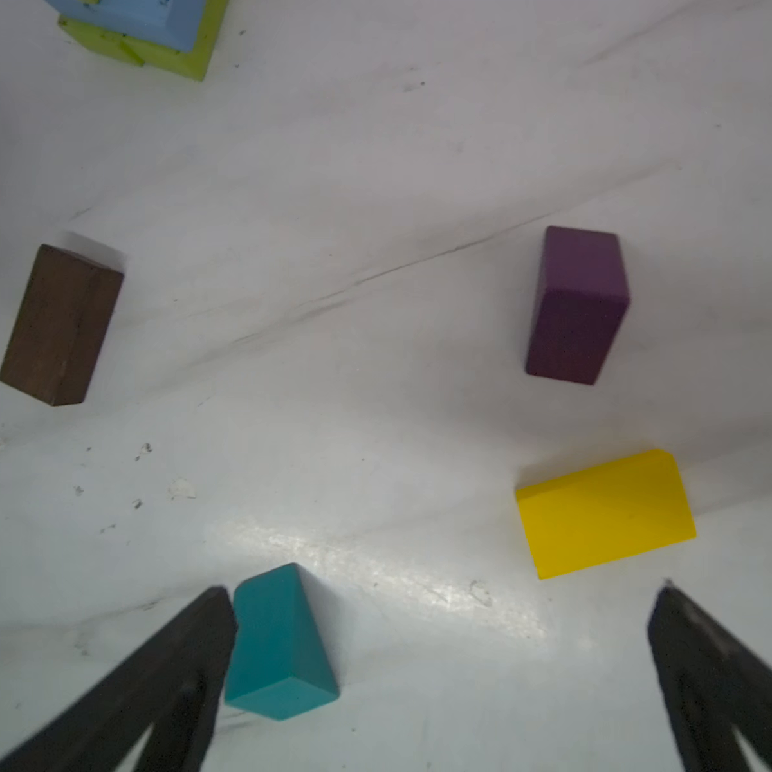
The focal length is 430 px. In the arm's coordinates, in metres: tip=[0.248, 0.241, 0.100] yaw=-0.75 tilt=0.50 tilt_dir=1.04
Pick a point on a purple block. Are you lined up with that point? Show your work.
Purple block: at (578, 303)
Where the gripper would land: (460, 498)
Error right in the image ≈ 0.043 m
Error up in the image ≈ 0.071 m
Image right, in the arm's axes = (cos(yaw), sin(yaw)) = (cos(-0.75), sin(-0.75)) = (0.732, -0.682)
Image up, in the arm's axes = (-sin(yaw), cos(yaw)) = (0.682, 0.732)
Move = error right × image right + error up × image up = 0.043 × (0.732, -0.682) + 0.071 × (0.682, 0.732) = (0.080, 0.023) m
Goal = tip + move = (0.248, 0.241) + (0.080, 0.023) = (0.328, 0.264) m
Length of the move = √(0.080² + 0.023²) = 0.083 m
Lined up (within 0.02 m)? 0.083 ≥ 0.02, so no
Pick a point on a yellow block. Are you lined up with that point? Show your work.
Yellow block: at (606, 513)
Where the gripper would land: (460, 498)
Error right in the image ≈ 0.056 m
Error up in the image ≈ 0.000 m
Image right, in the arm's axes = (cos(yaw), sin(yaw)) = (cos(-0.75), sin(-0.75)) = (0.732, -0.682)
Image up, in the arm's axes = (-sin(yaw), cos(yaw)) = (0.682, 0.732)
Move = error right × image right + error up × image up = 0.056 × (0.732, -0.682) + 0.000 × (0.682, 0.732) = (0.041, -0.038) m
Goal = tip + move = (0.248, 0.241) + (0.041, -0.038) = (0.289, 0.203) m
Length of the move = √(0.041² + (-0.038)²) = 0.056 m
Lined up (within 0.02 m)? 0.056 ≥ 0.02, so no
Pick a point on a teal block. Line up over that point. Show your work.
Teal block: at (278, 641)
Where the gripper would land: (460, 498)
Error right in the image ≈ -0.070 m
Error up in the image ≈ -0.048 m
Image right, in the arm's axes = (cos(yaw), sin(yaw)) = (cos(-0.75), sin(-0.75)) = (0.732, -0.682)
Image up, in the arm's axes = (-sin(yaw), cos(yaw)) = (0.682, 0.732)
Move = error right × image right + error up × image up = -0.070 × (0.732, -0.682) + (-0.048) × (0.682, 0.732) = (-0.084, 0.013) m
Goal = tip + move = (0.248, 0.241) + (-0.084, 0.013) = (0.164, 0.254) m
Length of the move = √((-0.084)² + 0.013²) = 0.085 m
Already lined up (within 0.02 m)? 0.085 ≥ 0.02, so no
